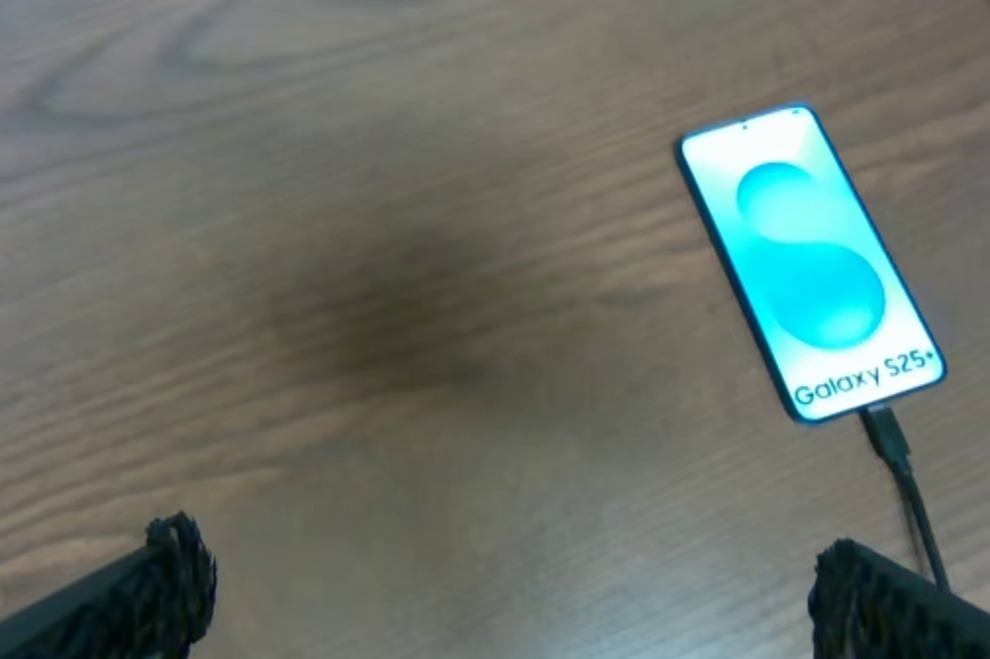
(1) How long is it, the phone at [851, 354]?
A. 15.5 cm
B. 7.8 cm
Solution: A
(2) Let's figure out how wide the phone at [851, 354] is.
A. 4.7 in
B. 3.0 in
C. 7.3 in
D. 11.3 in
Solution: B
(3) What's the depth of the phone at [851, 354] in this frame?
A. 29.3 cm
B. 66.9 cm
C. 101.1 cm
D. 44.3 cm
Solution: A
